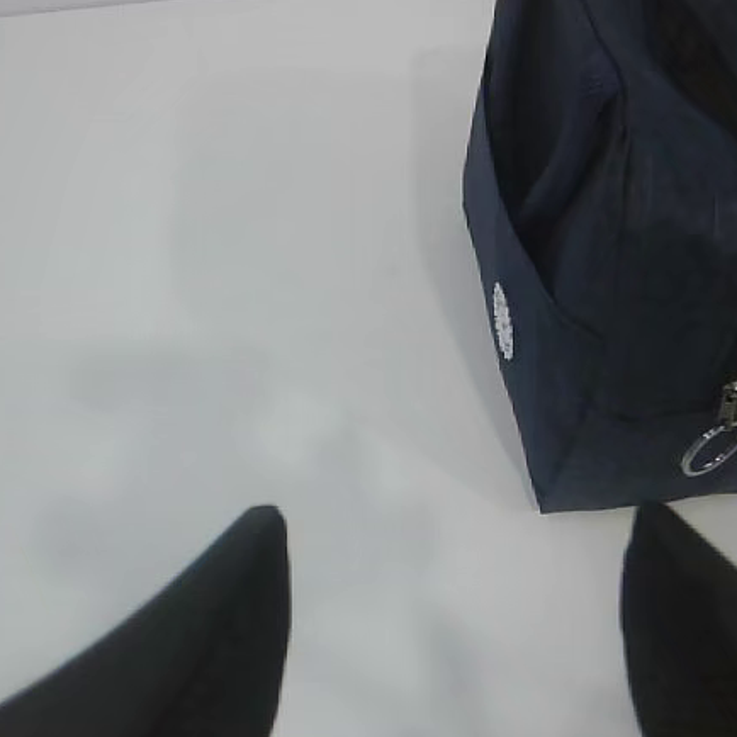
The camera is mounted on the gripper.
Question: how much further does the gripper need to advance to be level with the bag located at column 697, row 218
Answer: 143 mm

Question: Calculate the tool-frame translation, excluding approach, that aligns the gripper with the bag located at column 697, row 218.
Answer: Right 73 mm; up 19 mm

